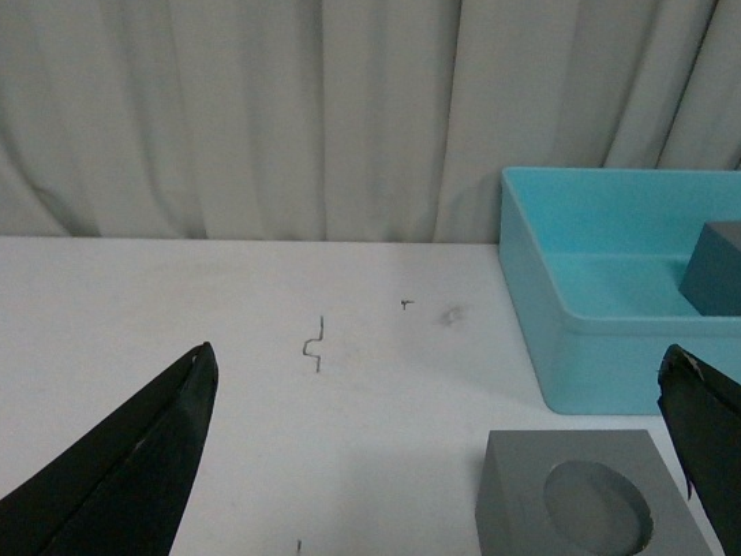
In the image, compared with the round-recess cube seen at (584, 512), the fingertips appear higher.
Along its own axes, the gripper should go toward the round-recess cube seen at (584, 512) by 9.6 cm right and 18.9 cm down.
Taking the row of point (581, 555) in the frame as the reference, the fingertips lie above it.
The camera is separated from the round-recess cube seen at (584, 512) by 27.4 cm.
